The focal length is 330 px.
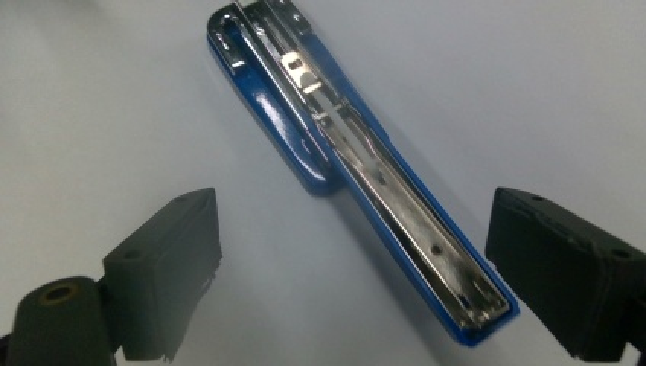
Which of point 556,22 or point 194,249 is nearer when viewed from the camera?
point 194,249

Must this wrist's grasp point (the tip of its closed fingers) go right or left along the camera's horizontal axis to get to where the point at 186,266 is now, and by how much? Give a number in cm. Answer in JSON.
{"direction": "left", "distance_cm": 4.0}

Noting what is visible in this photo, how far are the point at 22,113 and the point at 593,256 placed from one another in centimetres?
27.5

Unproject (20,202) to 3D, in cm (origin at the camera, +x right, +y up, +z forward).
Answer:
(-16.2, -1.0, 17.6)

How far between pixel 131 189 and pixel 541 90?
0.750ft

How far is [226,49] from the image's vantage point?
0.187m

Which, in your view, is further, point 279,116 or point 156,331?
point 279,116

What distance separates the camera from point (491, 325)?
10.8 centimetres

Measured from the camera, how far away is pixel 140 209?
0.170 m

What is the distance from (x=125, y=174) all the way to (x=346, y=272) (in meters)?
0.129

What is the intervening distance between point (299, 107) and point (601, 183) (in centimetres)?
15.1

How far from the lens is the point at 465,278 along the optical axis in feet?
0.374

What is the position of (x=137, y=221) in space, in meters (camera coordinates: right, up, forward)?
(-0.094, -0.020, 0.168)

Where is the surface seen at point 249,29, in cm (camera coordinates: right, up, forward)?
(-4.0, 8.3, 17.9)

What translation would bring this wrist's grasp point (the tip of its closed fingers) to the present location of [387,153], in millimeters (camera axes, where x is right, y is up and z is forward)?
(18, 19, 25)

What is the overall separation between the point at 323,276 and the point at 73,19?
0.799ft

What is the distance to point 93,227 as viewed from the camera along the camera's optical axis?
0.168 metres

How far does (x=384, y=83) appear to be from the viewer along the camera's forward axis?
0.190 meters

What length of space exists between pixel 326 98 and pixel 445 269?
8.8 cm

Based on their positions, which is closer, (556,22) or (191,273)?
(191,273)

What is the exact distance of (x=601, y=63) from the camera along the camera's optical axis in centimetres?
18.5

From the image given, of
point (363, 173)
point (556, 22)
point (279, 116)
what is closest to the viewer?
point (363, 173)

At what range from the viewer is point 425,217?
4.93 inches

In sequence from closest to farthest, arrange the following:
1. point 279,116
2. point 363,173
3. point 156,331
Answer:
point 156,331, point 363,173, point 279,116

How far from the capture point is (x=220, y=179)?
174mm

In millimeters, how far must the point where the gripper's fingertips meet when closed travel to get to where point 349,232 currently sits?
50

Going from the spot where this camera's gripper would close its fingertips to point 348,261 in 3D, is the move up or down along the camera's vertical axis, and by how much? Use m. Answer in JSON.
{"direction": "down", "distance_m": 0.030}
